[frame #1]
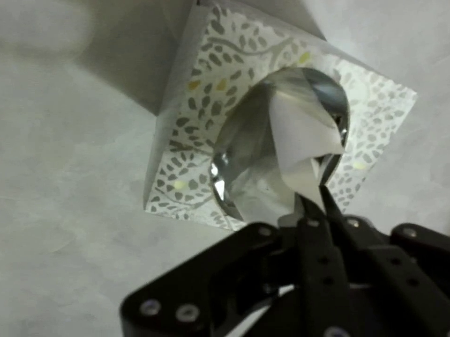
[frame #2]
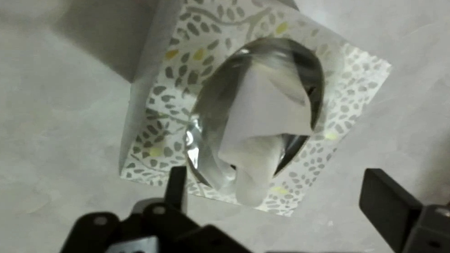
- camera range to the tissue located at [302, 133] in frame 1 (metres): 0.14
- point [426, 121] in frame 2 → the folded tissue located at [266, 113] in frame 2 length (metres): 0.29
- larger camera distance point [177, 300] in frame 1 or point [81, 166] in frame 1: point [81, 166] in frame 1
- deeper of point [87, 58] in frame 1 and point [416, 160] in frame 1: point [416, 160] in frame 1
